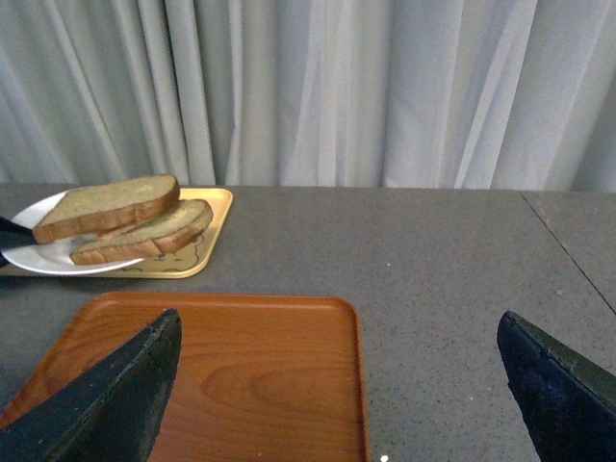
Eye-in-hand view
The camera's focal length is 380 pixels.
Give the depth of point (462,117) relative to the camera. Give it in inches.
Its depth is about 23.2 inches.
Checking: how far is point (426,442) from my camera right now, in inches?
It's about 12.2 inches away.
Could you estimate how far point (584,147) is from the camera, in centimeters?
Point (584,147) sits about 62.9 centimeters away.
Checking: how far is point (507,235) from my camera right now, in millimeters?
562 millimeters, roughly.
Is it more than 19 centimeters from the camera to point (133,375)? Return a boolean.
False
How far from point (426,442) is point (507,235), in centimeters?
Close to 36.3 centimeters.
